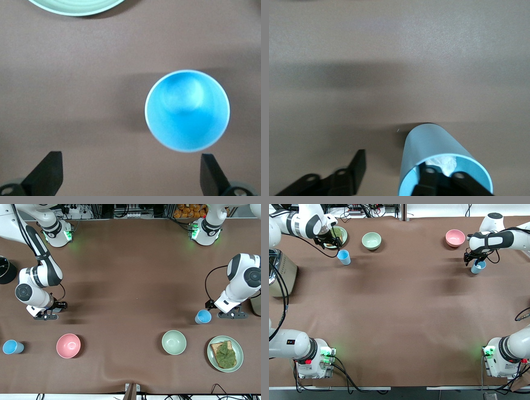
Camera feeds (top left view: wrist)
The lateral move that lines the hand up with the small bright-blue plastic cup at column 187, row 110 is 61 mm to the right.
In the wrist view, the vertical jog that puts the tool tip in line with the small bright-blue plastic cup at column 187, row 110 is 9 mm up.
The gripper's remaining advance to be level with the small bright-blue plastic cup at column 187, row 110 is 133 mm.
